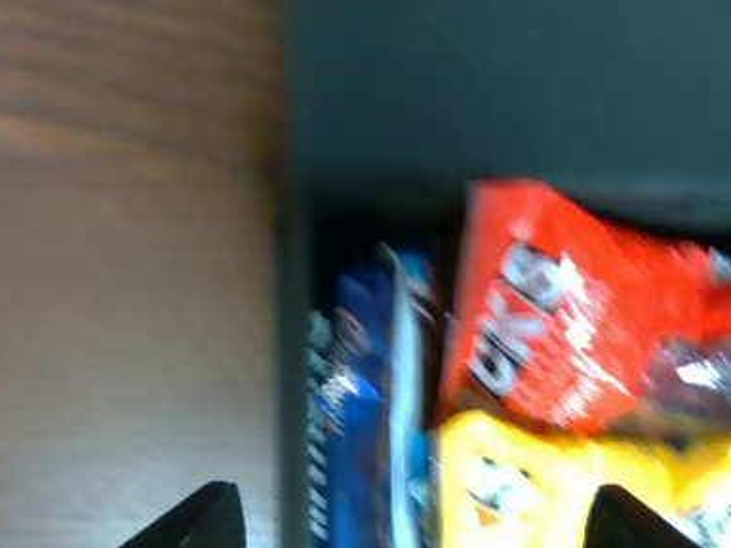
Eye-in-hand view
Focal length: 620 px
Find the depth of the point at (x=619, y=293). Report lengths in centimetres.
The depth is 18.1 cm.

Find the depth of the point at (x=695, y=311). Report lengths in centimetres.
The depth is 19.8 cm.

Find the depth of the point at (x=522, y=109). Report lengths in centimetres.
The depth is 17.9 cm.

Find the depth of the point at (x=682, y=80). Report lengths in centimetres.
The depth is 19.9 cm.

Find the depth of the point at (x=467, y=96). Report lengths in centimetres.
The depth is 17.7 cm.

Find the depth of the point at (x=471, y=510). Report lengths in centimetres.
The depth is 17.7 cm.

